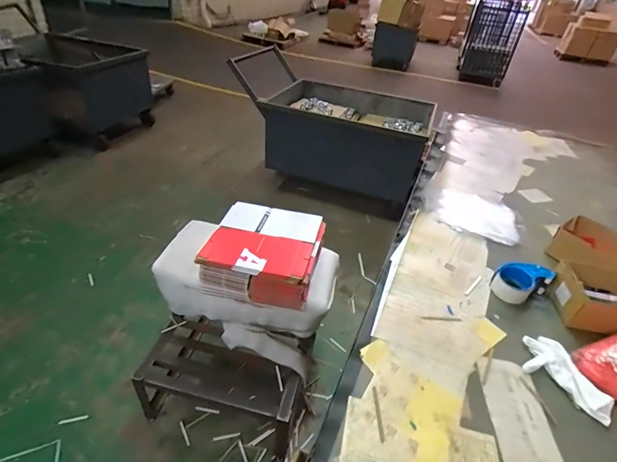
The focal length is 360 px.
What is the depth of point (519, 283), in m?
0.88
